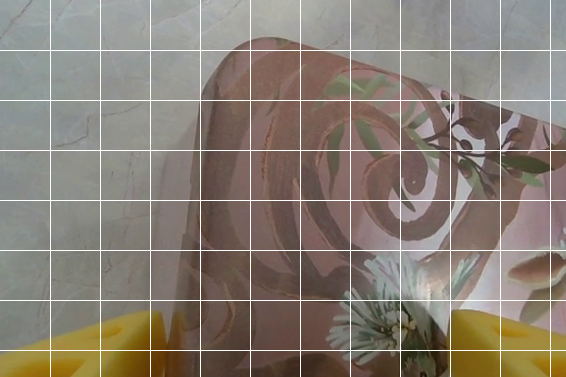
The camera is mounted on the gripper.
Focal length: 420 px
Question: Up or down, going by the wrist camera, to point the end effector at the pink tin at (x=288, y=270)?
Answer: Up.

